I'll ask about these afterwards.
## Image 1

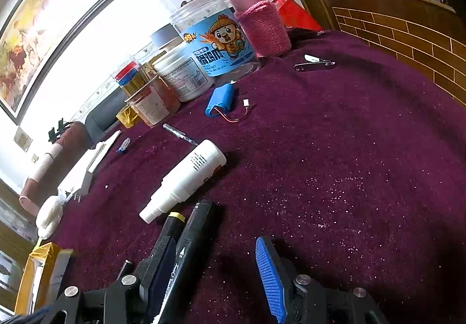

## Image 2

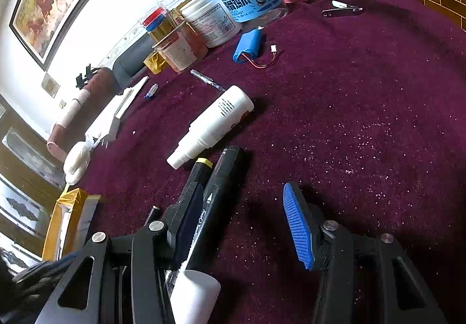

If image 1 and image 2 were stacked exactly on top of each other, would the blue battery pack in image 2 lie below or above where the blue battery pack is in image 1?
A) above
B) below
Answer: A)
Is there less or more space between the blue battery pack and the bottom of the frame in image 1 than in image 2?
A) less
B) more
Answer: A)
